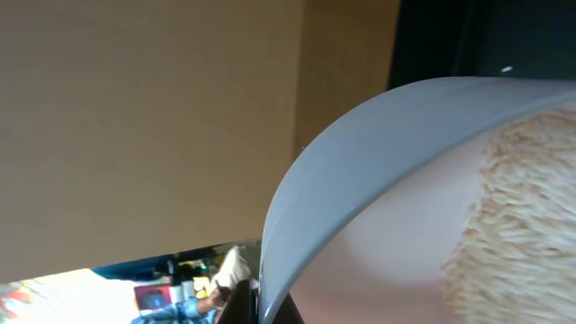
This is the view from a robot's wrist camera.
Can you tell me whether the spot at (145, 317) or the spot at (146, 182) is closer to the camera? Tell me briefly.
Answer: Should be the spot at (146, 182).
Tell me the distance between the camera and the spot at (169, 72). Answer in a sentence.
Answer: I'd estimate 416 mm.
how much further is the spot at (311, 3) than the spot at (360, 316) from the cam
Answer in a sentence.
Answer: The spot at (311, 3) is 277 mm farther back.
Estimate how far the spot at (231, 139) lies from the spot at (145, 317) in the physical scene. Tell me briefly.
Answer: About 1313 mm.
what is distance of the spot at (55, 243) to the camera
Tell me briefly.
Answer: Roughly 458 mm.
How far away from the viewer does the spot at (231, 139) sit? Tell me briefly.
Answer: 485 mm from the camera.
